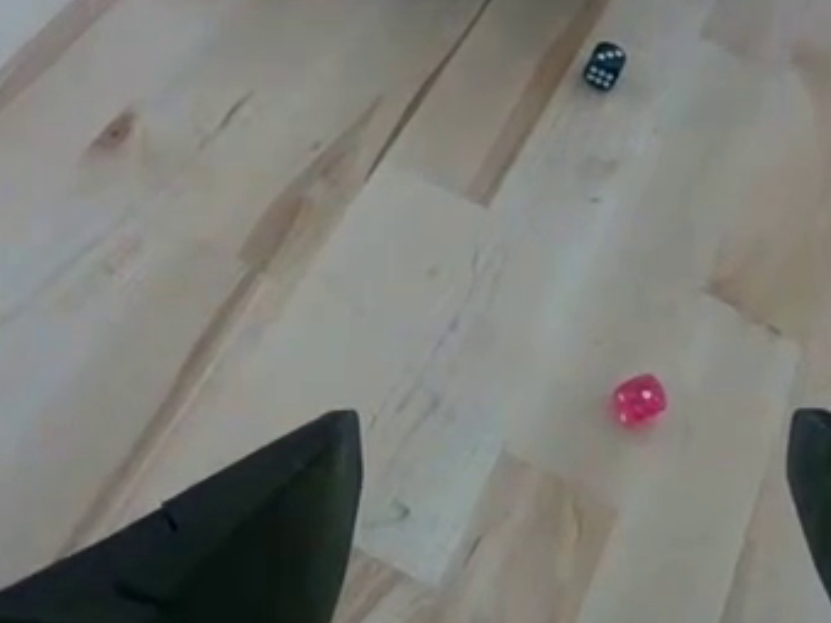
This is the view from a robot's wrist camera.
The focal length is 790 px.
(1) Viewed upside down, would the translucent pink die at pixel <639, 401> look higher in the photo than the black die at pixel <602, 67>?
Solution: Yes.
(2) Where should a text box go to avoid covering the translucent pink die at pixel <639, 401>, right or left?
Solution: Left.
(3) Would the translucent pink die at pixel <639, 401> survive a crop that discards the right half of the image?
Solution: No.
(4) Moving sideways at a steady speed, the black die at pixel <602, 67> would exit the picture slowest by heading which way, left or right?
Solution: Left.
